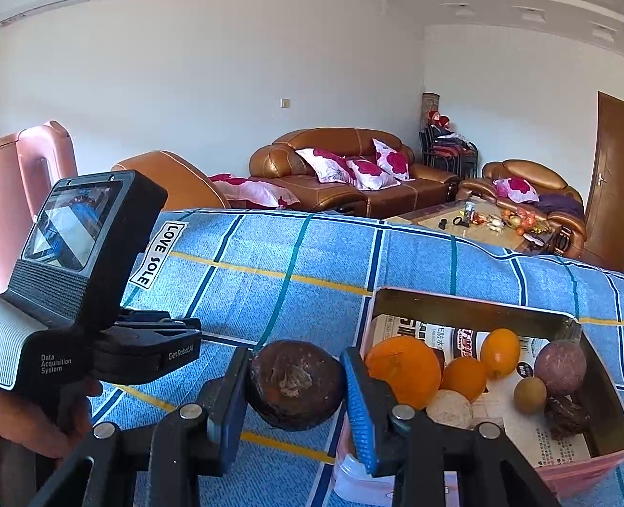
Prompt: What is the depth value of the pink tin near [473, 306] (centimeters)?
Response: 21.2 cm

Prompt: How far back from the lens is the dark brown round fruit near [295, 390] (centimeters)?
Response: 9.4 cm

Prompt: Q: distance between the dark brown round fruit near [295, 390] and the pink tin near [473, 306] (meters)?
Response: 0.181 m

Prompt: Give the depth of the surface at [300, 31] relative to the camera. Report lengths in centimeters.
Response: 224.6 cm

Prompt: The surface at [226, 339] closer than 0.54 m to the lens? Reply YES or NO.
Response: YES

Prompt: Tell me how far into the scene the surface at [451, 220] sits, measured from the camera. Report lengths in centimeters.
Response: 155.3 cm

